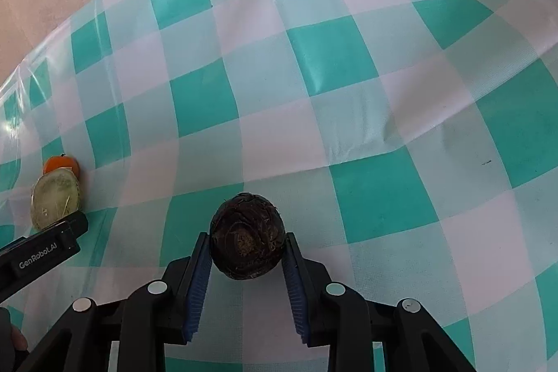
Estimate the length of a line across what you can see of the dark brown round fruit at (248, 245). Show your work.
Actual span ≈ 3.8 cm
Edge pixels: (230, 199), (261, 275)
Apparent span = √((261 - 230)² + (275 - 199)²) = 82 px
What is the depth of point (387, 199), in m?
0.13
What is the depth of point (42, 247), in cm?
10.6
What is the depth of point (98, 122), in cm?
23.4
